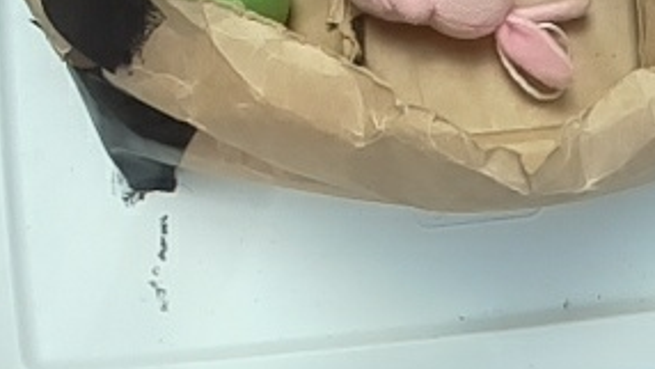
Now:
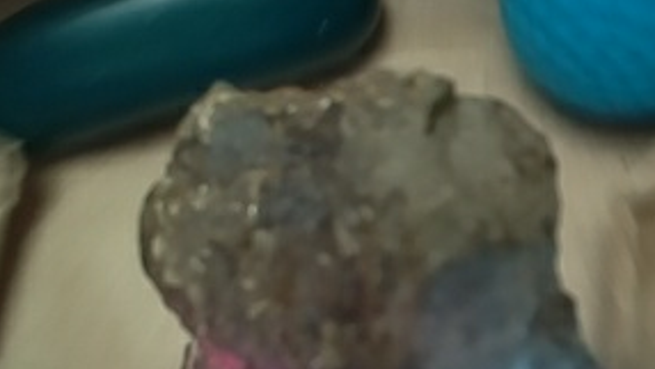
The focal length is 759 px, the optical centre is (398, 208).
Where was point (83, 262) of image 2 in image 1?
out of view
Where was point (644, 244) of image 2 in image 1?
out of view
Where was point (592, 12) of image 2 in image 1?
out of view
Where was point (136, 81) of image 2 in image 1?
out of view
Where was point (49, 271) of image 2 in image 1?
out of view
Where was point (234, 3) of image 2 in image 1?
out of view
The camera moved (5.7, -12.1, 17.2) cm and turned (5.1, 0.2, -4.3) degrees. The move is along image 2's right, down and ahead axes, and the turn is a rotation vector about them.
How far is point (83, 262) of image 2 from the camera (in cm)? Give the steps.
Same point in image 1: out of view, so can't triangulate
Depth by eye ~ 13.1 cm
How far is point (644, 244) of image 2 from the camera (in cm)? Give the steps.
Same point in image 1: out of view, so can't triangulate
Depth by eye ~ 12.6 cm
